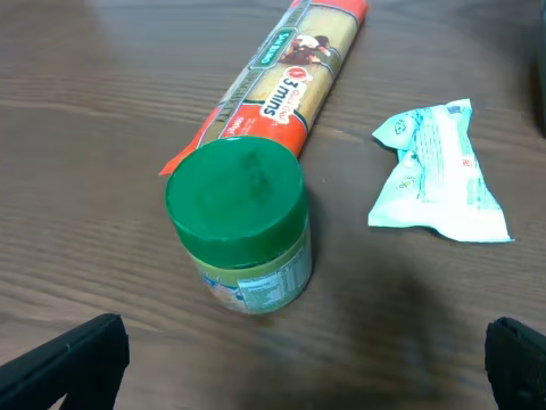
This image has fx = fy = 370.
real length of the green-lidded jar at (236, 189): 3.7 inches
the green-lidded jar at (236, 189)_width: 2.3 inches
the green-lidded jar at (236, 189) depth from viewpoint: 6.7 inches
